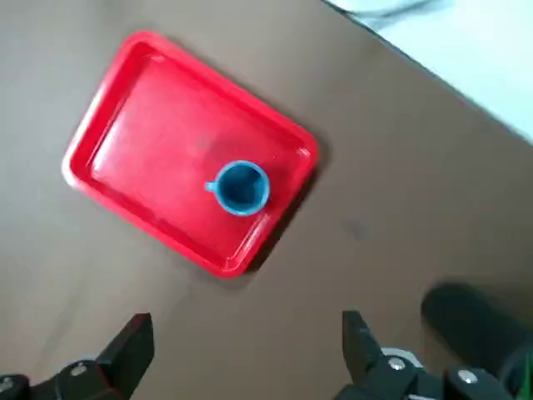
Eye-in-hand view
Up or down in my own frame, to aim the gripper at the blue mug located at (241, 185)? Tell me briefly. You'd move up.
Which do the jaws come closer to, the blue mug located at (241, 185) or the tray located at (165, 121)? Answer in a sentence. Of the blue mug located at (241, 185) and the tray located at (165, 121), the manipulator's fingertips sit nearer to the blue mug.
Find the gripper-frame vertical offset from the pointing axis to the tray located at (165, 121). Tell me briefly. Shift 14.0 cm up.
